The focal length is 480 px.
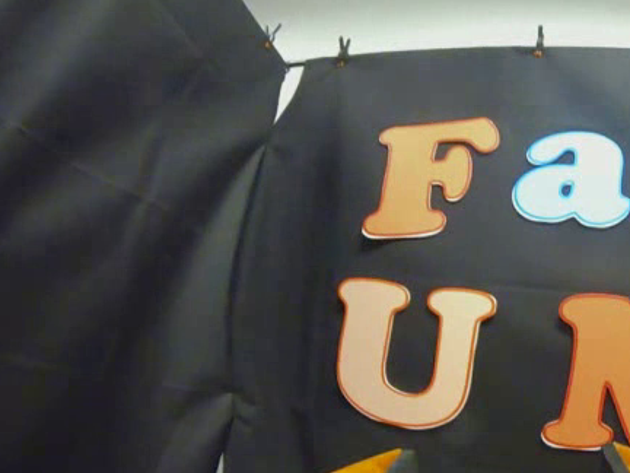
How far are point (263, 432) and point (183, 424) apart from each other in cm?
16.9

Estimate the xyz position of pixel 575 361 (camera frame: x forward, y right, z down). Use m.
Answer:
(0.651, 0.407, 0.243)

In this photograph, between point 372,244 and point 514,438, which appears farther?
point 372,244

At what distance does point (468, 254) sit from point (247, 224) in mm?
520

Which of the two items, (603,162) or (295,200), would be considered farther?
(295,200)

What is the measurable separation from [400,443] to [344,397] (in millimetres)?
147

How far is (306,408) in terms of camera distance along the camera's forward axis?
0.91 m

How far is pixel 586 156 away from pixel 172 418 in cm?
100.0

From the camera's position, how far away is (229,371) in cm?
96.2

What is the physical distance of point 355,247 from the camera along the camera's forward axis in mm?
980

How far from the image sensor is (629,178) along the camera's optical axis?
68.7 centimetres

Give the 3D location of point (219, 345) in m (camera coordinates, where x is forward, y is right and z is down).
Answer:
(0.957, -0.216, 0.250)

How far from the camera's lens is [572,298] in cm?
68.2

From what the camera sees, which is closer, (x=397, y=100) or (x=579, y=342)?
(x=579, y=342)

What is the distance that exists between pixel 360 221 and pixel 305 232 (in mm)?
145

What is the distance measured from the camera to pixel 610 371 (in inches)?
24.13

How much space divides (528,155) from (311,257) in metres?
0.53

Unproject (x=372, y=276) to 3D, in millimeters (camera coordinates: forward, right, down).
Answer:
(926, 113, 90)

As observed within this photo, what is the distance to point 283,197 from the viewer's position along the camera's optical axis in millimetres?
1108

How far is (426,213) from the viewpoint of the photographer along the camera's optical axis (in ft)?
2.97

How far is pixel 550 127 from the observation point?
814mm
